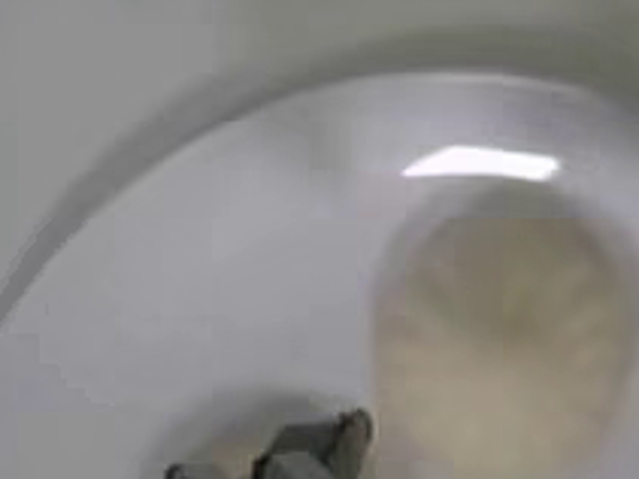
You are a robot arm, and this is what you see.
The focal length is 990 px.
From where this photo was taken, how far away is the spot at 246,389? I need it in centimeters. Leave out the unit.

29.5

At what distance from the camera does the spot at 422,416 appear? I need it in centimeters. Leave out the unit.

29.0

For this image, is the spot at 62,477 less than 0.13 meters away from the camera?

No

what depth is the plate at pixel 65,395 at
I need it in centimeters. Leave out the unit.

29.7

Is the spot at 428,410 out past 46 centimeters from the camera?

No

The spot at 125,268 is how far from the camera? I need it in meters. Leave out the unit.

0.298

